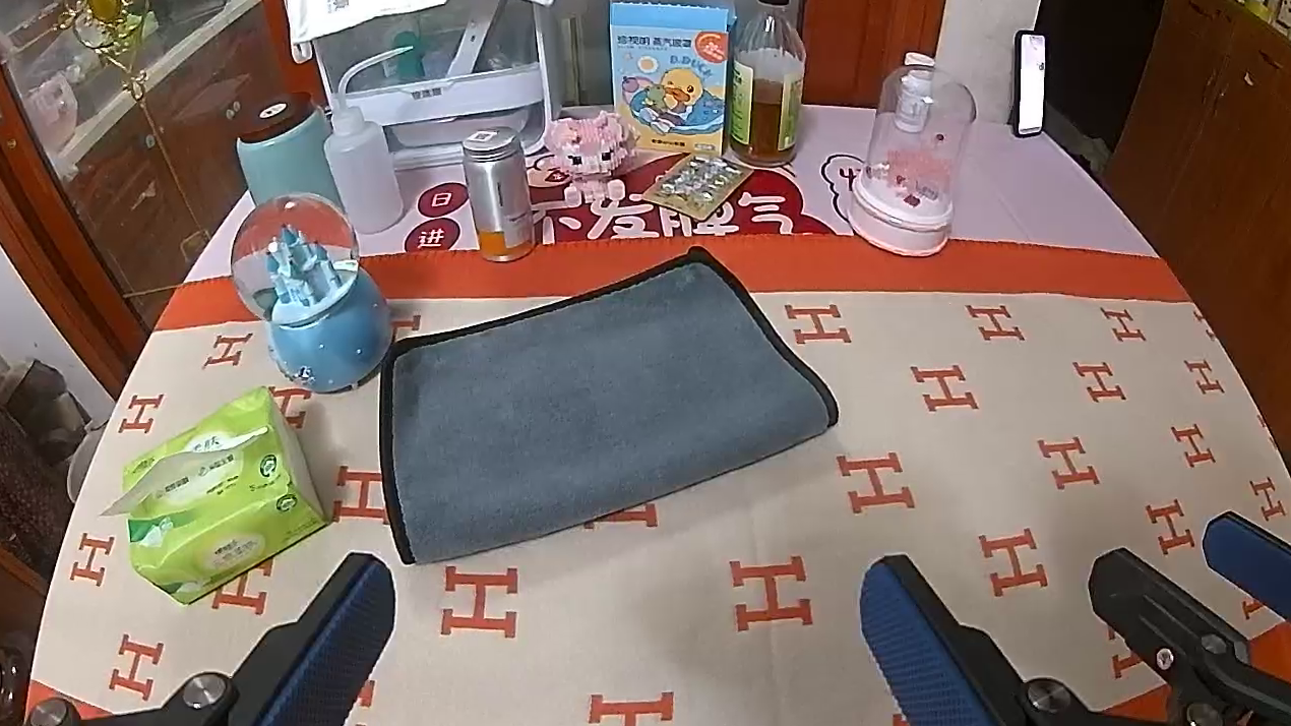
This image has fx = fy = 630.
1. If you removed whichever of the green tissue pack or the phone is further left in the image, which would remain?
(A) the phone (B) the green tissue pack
(A)
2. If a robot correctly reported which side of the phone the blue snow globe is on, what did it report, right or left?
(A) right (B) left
(B)
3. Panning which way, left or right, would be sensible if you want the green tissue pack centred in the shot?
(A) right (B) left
(B)
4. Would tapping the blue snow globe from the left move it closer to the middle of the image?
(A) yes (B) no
(A)
